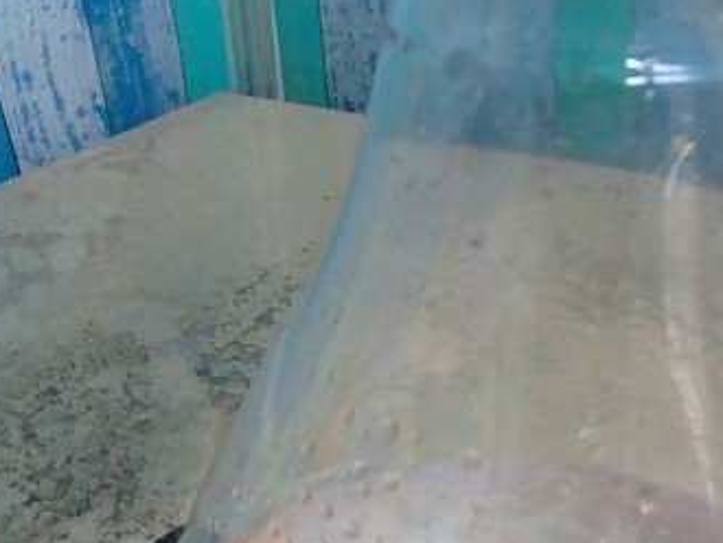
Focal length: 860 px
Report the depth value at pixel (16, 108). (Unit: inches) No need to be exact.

27 inches

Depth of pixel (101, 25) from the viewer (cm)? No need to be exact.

73 centimetres

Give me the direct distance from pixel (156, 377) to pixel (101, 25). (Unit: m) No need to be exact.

0.41 metres

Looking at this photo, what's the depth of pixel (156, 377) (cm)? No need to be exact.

43 centimetres

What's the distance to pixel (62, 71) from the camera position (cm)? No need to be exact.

71 centimetres

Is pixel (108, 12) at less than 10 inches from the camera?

no

